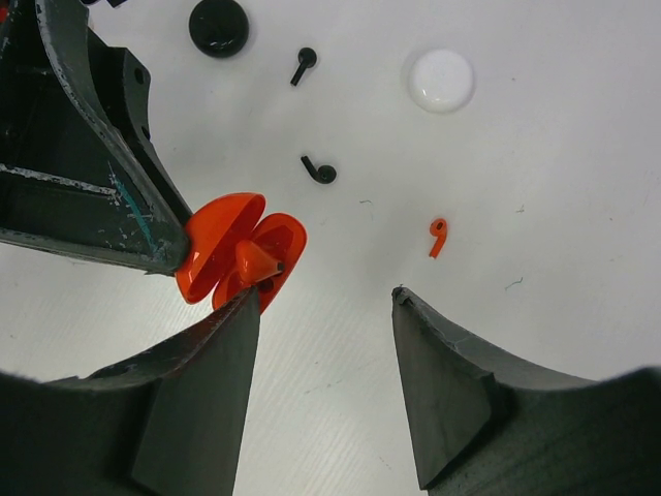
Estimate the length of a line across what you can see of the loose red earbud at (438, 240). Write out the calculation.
Actual size ≈ 3.0 cm
Edges: (438, 218), (438, 255)
Size in pixels = 255 − 218 = 37 px
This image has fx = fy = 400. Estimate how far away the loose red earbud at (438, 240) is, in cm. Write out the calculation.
Distance = focal length × actual size / size in pixels = 400 × 3.0 / 37 = 32.4 cm
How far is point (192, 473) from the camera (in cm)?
7.8
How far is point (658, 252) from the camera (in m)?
0.318
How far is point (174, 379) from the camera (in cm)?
6.8
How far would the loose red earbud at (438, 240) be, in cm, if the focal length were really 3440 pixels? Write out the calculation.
Distance = focal length × actual size / size in pixels = 3440 × 3.0 / 37 = 278.9 cm
